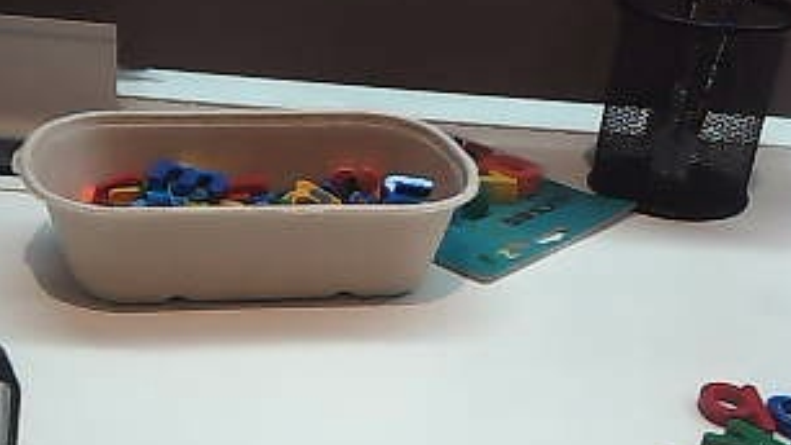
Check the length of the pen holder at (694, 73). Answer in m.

0.111 meters

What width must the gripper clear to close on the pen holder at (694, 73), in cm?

7.6 centimeters

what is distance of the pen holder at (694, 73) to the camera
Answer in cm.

56.6 centimeters

